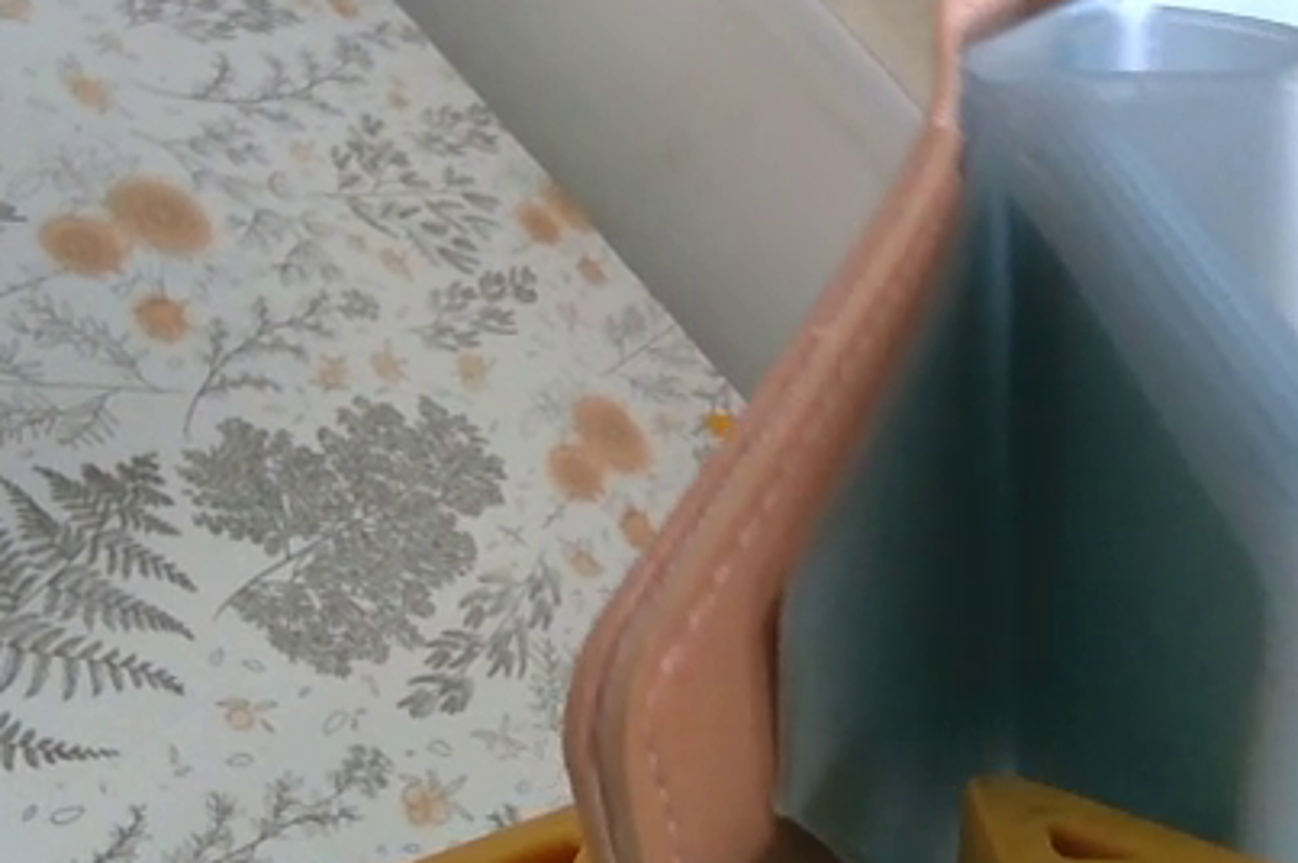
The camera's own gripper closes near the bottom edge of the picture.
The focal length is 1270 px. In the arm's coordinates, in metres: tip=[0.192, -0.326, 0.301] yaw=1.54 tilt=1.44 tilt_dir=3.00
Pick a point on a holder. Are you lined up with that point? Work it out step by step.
Holder: pixel (739, 539)
Spot straight below the gripper: (814, 849)
Offset right in the picture ≈ -0.024 m
Offset up in the picture ≈ -0.002 m
Picture right, in the arm's axes = (cos(yaw), sin(yaw)) = (cos(1.54), sin(1.54)) = (0.031, 1.000)
Picture up, in the arm's axes = (-sin(yaw), cos(yaw)) = (-1.000, 0.031)
Move = offset right × picture right + offset up × picture up = -0.024 × (0.031, 1.000) + (-0.002) × (-1.000, 0.031) = (0.001, -0.024) m
Target = tip + move = (0.192, -0.326) + (0.001, -0.024) = (0.193, -0.350) m
Length of the move = √(0.001² + (-0.024)²) = 0.024 m
Lined up (within 0.02 m)? 0.024 ≥ 0.02, so no
